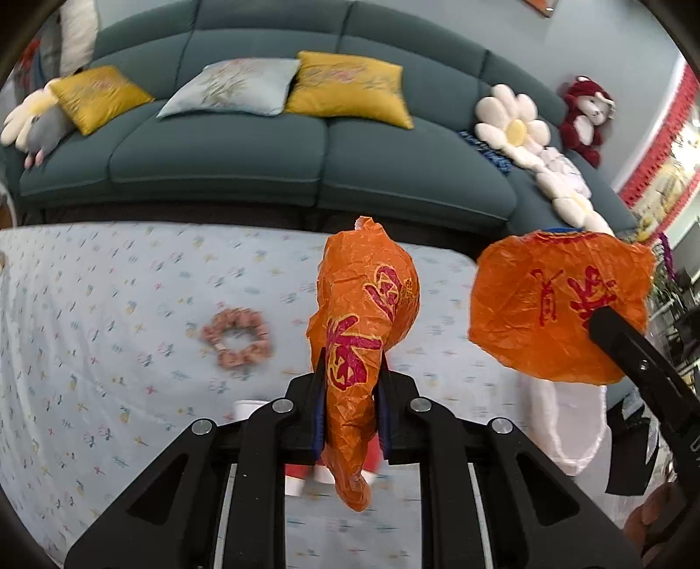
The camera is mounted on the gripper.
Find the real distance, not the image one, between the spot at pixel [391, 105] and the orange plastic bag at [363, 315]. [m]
0.909 m.

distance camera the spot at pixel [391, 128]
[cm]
78.0 cm.

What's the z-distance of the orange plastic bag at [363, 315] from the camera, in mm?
102 mm.

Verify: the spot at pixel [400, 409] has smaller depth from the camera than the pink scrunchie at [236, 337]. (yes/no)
Yes.

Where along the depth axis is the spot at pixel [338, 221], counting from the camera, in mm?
1004 mm.

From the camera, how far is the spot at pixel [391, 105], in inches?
29.8 in.

